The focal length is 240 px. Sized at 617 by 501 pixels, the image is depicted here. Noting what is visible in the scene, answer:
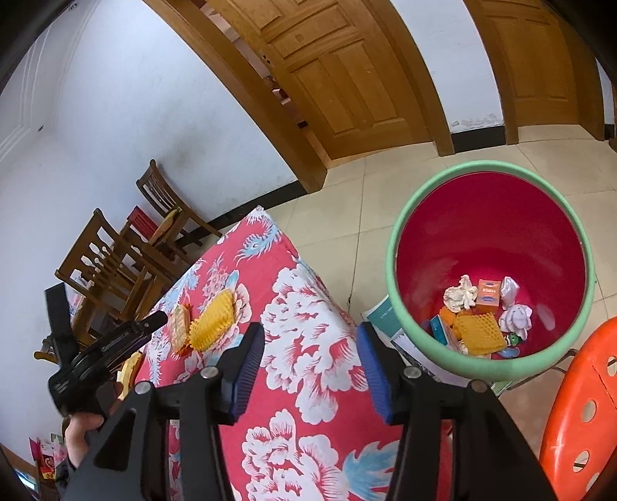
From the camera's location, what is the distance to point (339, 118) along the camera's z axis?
4.361 feet

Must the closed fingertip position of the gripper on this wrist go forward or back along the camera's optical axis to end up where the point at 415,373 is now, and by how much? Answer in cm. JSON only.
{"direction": "back", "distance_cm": 5.4}

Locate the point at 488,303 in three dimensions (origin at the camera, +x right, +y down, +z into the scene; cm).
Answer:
(30.2, 5.8, 31.1)

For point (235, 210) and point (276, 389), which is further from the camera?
point (235, 210)

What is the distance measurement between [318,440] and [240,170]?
164.1 cm

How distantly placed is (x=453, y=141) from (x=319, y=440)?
1385 mm

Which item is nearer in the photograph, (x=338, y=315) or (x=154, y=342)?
(x=338, y=315)

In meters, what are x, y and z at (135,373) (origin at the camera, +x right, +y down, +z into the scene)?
(-0.355, 0.216, 0.356)

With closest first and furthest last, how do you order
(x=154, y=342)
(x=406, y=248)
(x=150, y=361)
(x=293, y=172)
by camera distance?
1. (x=406, y=248)
2. (x=150, y=361)
3. (x=154, y=342)
4. (x=293, y=172)

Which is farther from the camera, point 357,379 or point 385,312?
point 385,312

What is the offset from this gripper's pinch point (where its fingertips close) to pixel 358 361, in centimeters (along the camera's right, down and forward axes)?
(3.9, 3.8, 4.6)

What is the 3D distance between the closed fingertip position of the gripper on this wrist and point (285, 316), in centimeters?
12.2

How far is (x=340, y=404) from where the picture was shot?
0.528ft

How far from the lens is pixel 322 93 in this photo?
1208 millimetres

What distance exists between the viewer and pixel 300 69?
1088mm

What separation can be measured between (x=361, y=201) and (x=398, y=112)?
0.64m

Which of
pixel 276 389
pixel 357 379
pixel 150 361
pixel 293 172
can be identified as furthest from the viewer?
pixel 293 172

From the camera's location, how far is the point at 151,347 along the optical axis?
38.5 centimetres

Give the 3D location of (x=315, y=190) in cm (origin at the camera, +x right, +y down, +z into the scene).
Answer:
(4.4, -51.5, 151.4)

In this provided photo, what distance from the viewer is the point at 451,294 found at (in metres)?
0.36

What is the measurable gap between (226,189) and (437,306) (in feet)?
5.50

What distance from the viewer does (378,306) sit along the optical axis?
1.645 feet

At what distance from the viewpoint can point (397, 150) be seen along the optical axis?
131.3cm

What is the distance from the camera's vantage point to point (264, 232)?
385 millimetres

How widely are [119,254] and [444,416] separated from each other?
1396 mm

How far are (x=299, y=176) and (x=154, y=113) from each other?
3.831 ft

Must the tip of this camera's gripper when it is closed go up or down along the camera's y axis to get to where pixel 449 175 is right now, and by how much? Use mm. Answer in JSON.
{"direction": "up", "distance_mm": 151}
